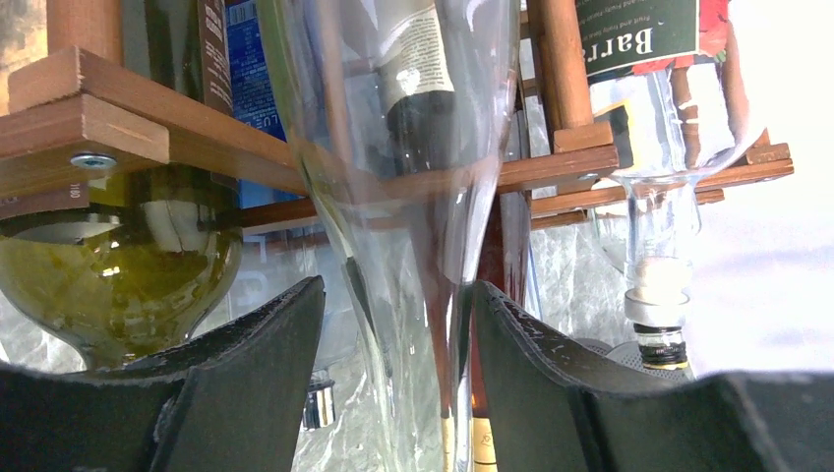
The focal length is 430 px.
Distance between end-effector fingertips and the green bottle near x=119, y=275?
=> 3.5 inches.
